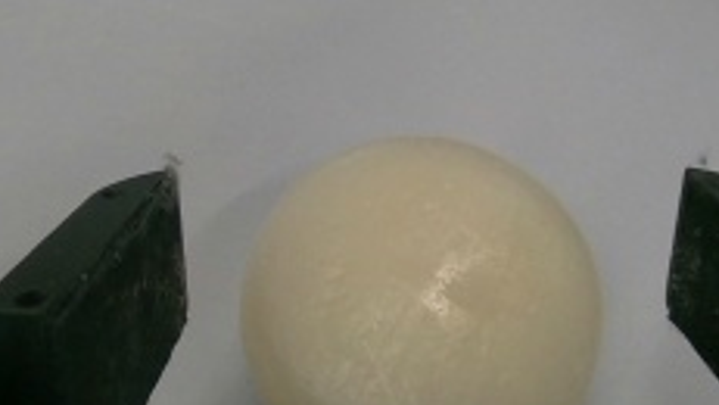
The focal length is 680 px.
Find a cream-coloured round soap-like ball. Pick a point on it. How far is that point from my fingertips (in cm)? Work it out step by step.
Where the fingertips would meet: at (415, 216), depth ~ 11.4 cm
Cream-coloured round soap-like ball: at (424, 288), depth ~ 11.6 cm
Forward = object depth - fingertip depth = 11.6 - 11.4 = 0.2 cm
Right of the fingertips ~ 0.2 cm
Down from the fingertips ~ 1.3 cm
Straight-line distance = sqrt(forward**2 + right**2 + down**2) = sqrt(0.2**2 + 0.2**2 + 1.3**2) = 1.3 cm
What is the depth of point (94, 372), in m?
0.072
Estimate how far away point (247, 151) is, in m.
0.173
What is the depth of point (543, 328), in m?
0.114
